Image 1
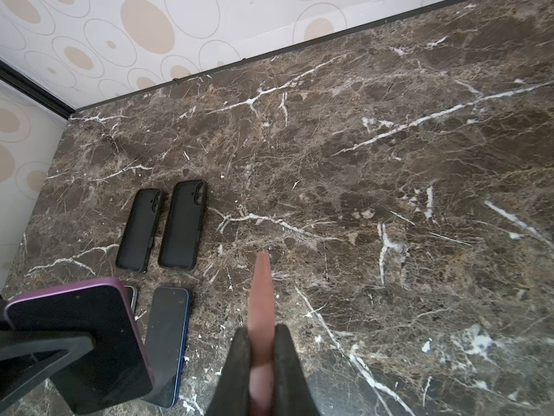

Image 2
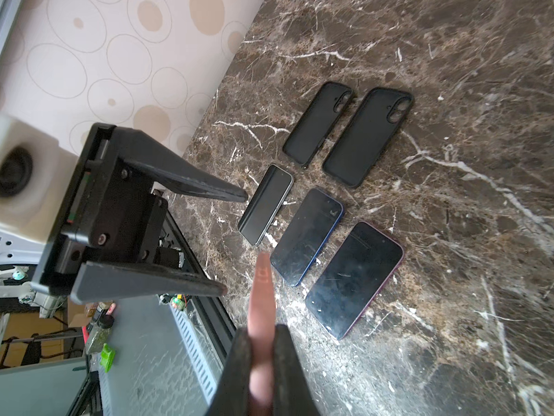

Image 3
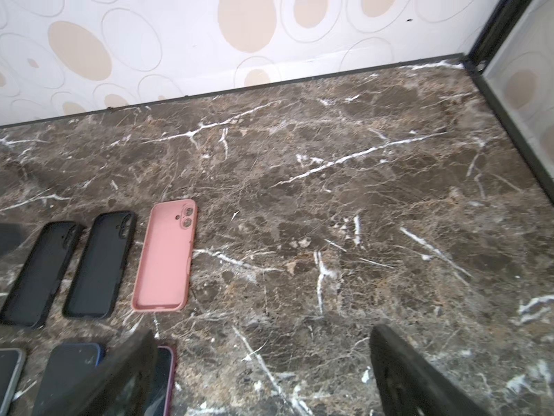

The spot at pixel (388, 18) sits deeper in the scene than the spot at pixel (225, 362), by six inches.
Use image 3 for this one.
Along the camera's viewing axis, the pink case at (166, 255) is thirteen inches out.
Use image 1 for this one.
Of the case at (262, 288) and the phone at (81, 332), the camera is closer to the case.
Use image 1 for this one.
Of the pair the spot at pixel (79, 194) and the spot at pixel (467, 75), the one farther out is the spot at pixel (79, 194).
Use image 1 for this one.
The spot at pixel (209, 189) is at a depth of sixteen inches.
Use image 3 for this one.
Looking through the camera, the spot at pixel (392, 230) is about twelve inches away.
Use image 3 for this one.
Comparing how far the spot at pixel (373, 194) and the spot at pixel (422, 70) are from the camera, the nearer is the spot at pixel (373, 194).
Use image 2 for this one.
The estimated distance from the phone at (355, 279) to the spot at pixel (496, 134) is nine inches.
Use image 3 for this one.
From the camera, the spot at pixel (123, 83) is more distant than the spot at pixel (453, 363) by ten inches.
